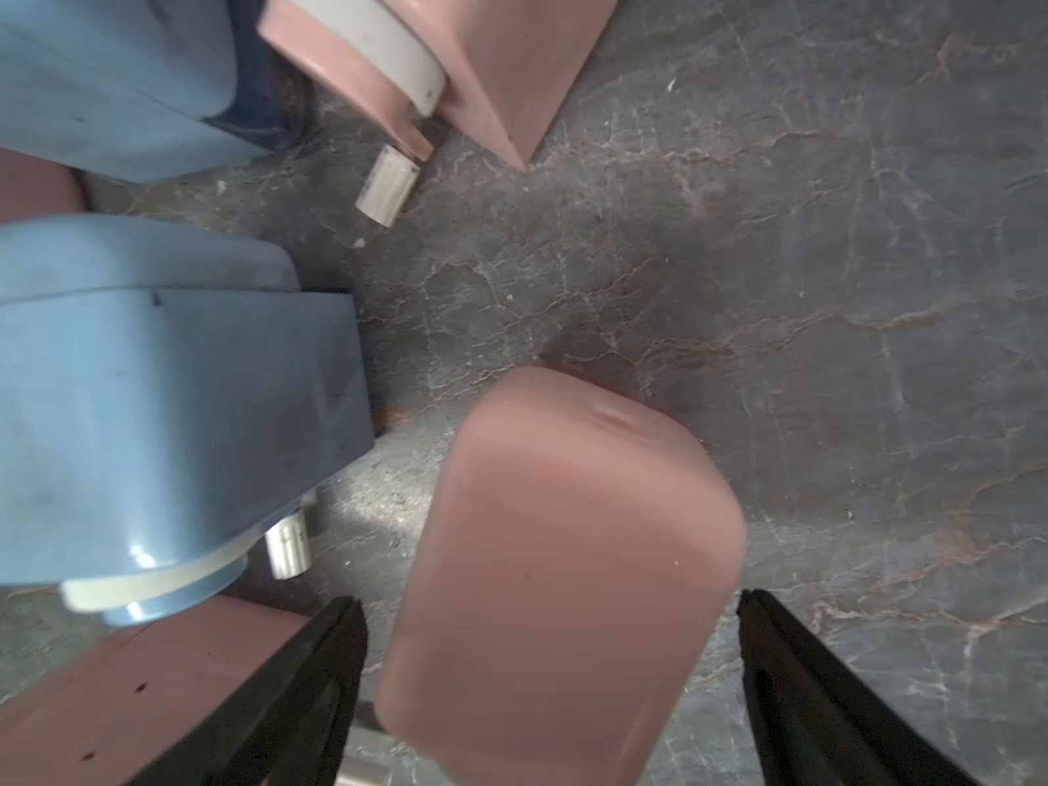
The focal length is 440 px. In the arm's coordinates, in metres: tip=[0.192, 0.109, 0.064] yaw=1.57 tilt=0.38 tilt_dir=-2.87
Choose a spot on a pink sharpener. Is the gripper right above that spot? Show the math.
Pink sharpener: at (572, 559)
Spot straight below the gripper: (549, 631)
Gap right in the picture ≈ 0.005 m
Gap up in the picture ≈ 0.023 m
Picture right, in the arm's axes = (cos(yaw), sin(yaw)) = (cos(1.57), sin(1.57)) = (0.001, 1.000)
Picture up, in the arm's axes = (-sin(yaw), cos(yaw)) = (-1.000, 0.001)
Move = gap right × picture right + gap up × picture up = 0.005 × (0.001, 1.000) + 0.023 × (-1.000, 0.001) = (-0.023, 0.005) m
Target = tip + move = (0.192, 0.109) + (-0.023, 0.005) = (0.169, 0.114) m
Distance to move = √((-0.023)² + 0.005²) = 0.024 m
Lined up (within 0.02 m)? 0.024 ≥ 0.02, so no
